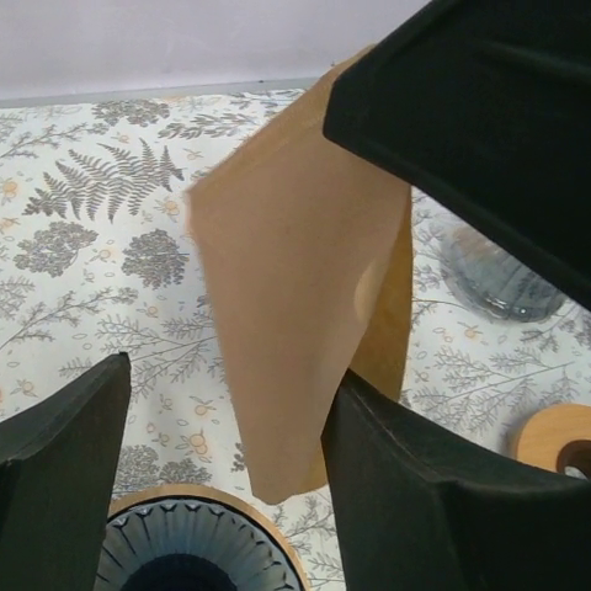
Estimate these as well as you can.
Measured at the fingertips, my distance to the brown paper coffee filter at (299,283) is 3.3cm.
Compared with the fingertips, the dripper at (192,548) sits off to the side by 1.4cm to the left.
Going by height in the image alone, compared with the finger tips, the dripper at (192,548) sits lower.
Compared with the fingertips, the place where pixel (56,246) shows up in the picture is higher.
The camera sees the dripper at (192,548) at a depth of 22.5cm.
